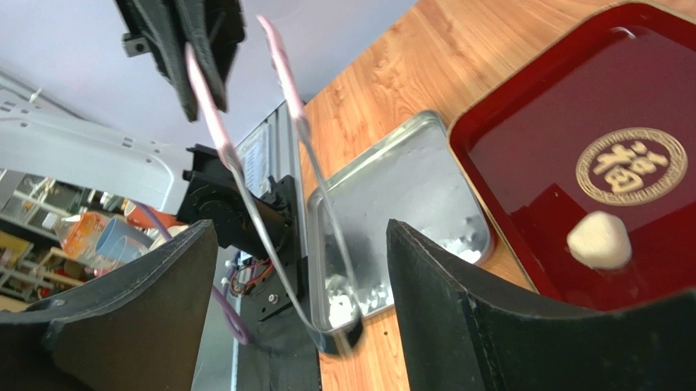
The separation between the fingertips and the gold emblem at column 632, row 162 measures 24 cm.
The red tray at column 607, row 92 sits 29 cm from the camera.
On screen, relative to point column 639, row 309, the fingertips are higher.
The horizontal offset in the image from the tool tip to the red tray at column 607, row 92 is 22 cm to the right.
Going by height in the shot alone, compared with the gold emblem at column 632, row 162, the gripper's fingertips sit lower.
